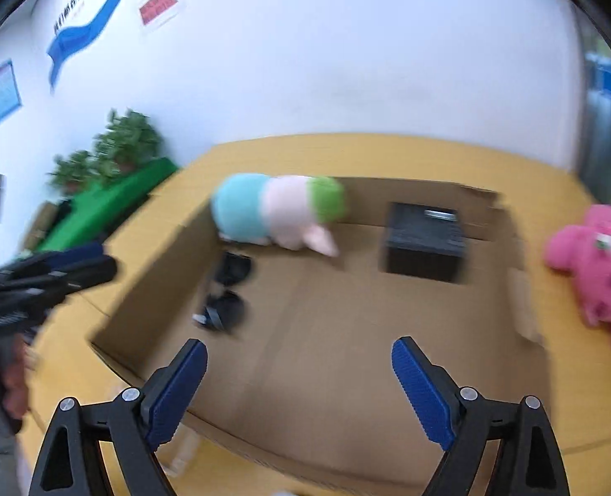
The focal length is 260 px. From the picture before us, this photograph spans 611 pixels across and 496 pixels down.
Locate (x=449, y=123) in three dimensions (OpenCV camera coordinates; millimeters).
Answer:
(422, -377, 609)

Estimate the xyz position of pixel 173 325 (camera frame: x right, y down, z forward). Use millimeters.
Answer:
(-174, 99, 296)

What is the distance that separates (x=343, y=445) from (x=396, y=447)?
4.6 cm

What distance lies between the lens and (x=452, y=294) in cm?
25.8

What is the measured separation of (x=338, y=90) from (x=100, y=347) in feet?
2.689

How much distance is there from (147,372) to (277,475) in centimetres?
19.7

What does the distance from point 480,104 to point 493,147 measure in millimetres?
136

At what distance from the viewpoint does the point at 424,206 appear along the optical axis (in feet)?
1.032

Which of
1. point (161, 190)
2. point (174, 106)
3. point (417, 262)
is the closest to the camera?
point (417, 262)

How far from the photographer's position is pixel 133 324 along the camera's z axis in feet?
0.797

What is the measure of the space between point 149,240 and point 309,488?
1.744 feet

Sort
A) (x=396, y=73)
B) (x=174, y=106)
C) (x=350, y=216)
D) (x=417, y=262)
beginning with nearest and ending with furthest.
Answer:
(x=417, y=262) → (x=350, y=216) → (x=396, y=73) → (x=174, y=106)

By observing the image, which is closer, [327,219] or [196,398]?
[196,398]

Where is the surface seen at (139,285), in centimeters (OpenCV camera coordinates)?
(-19.2, 4.0, 25.1)

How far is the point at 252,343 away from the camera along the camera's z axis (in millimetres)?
262

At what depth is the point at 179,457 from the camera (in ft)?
0.558

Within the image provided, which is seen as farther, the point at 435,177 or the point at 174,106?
the point at 174,106

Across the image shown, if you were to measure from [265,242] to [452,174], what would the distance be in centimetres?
41.6

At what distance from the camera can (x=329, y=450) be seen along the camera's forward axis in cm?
16.7

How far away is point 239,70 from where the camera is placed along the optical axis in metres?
0.707

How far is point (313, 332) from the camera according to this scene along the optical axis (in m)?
0.261

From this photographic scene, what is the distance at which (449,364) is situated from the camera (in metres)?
0.202
